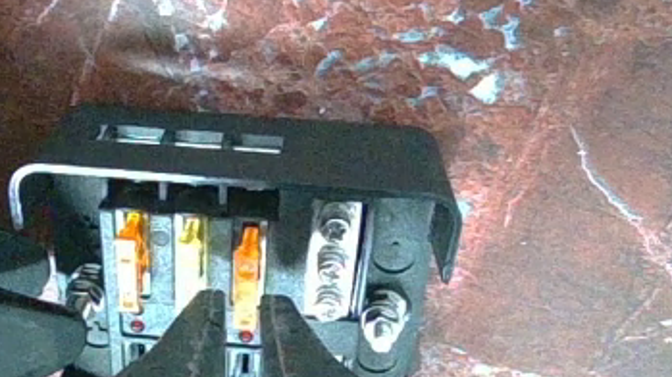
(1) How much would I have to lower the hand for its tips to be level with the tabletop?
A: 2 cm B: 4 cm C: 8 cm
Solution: B
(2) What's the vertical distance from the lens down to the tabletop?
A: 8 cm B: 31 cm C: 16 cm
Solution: C
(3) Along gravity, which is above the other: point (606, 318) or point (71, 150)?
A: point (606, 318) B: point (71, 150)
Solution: B
